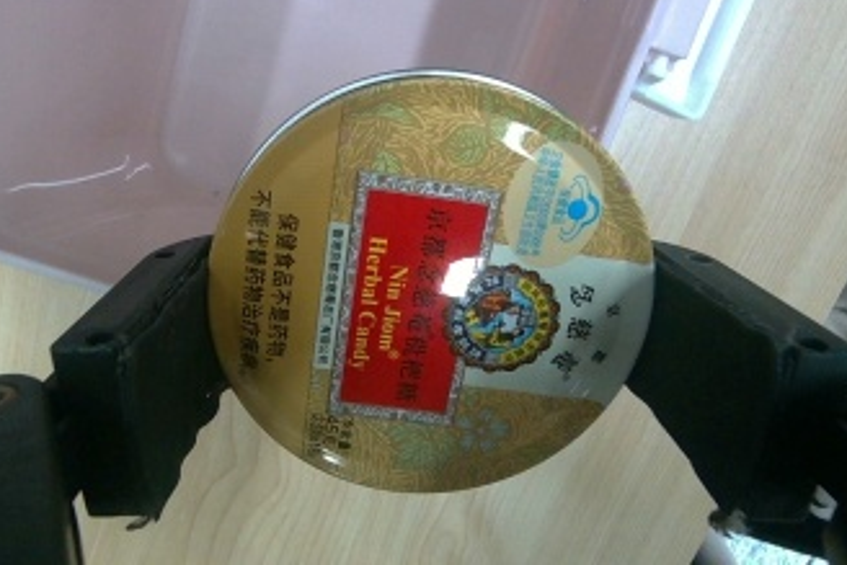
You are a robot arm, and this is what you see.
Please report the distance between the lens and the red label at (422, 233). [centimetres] 8.2
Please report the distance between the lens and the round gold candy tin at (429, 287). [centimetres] 8.5
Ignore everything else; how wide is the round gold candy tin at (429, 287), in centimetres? 6.9
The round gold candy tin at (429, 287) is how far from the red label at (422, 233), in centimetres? 0.9
